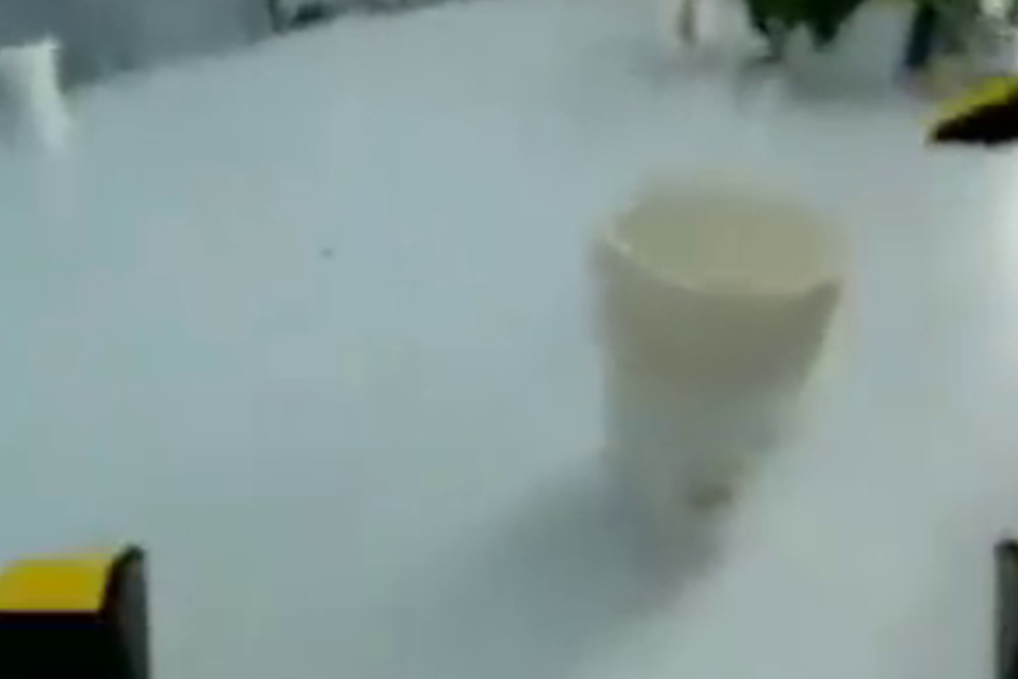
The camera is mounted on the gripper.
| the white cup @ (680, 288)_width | 6.2 cm. |
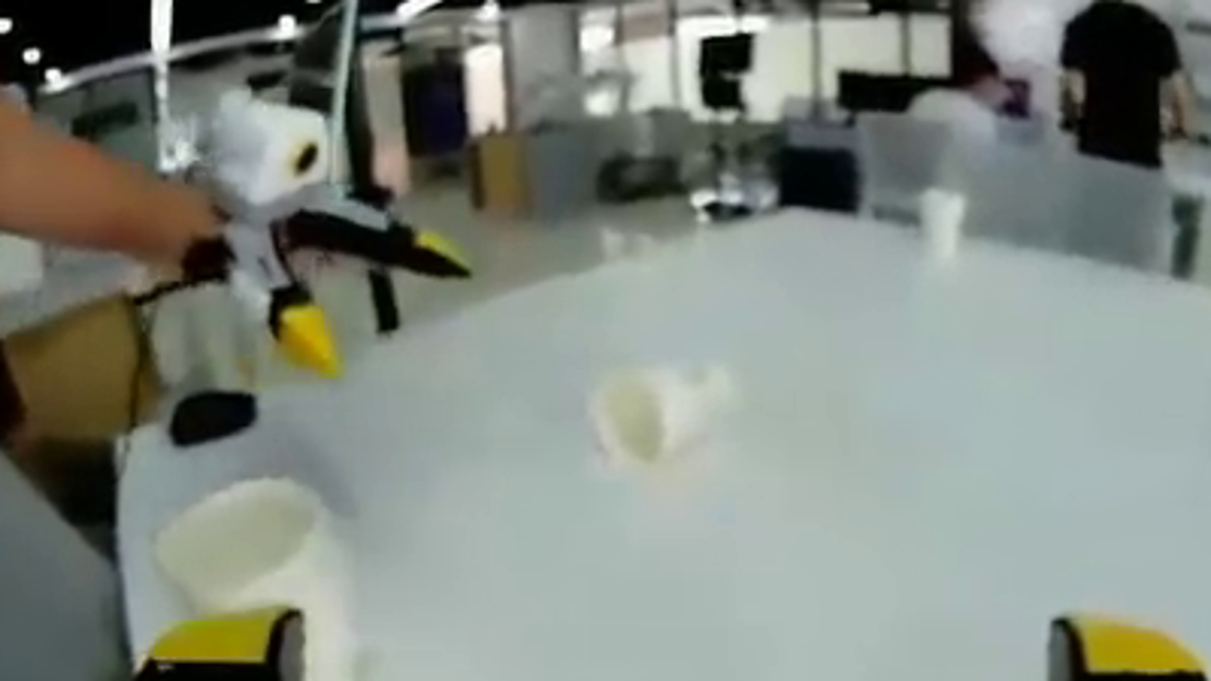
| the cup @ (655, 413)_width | 6.4 cm. |
